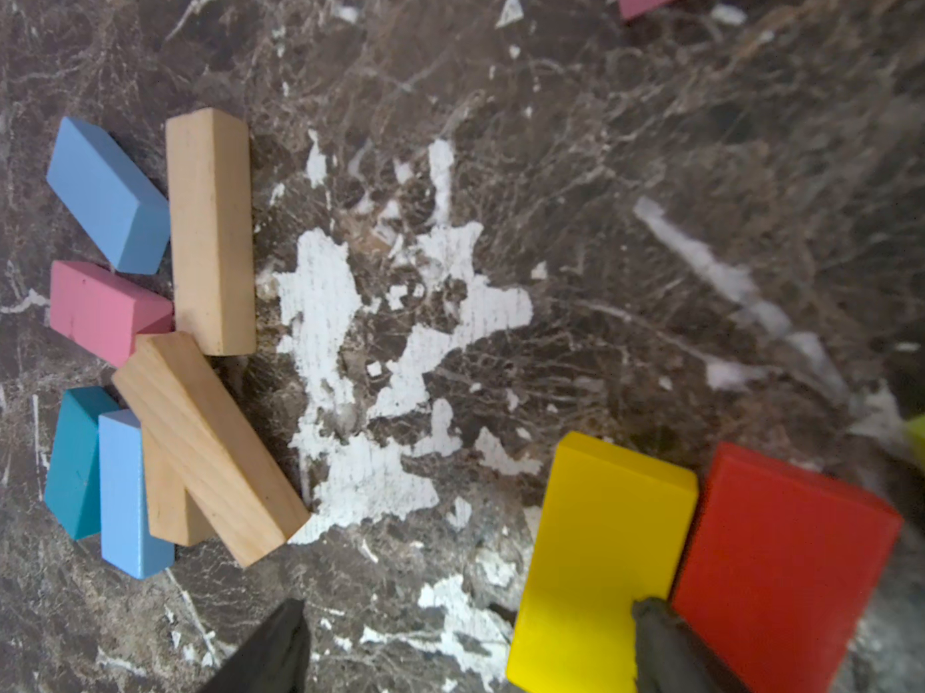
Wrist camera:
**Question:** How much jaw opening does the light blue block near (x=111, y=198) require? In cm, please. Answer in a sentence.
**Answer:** The width of the light blue block near (x=111, y=198) is 3.3 cm.

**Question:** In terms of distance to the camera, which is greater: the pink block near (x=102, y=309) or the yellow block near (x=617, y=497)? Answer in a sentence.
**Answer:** Between the pink block near (x=102, y=309) and the yellow block near (x=617, y=497), the object deeper in the scene is the pink block.

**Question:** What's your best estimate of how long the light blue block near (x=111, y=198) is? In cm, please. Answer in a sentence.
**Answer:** The physical length of the light blue block near (x=111, y=198) comes to roughly 6.6 cm.

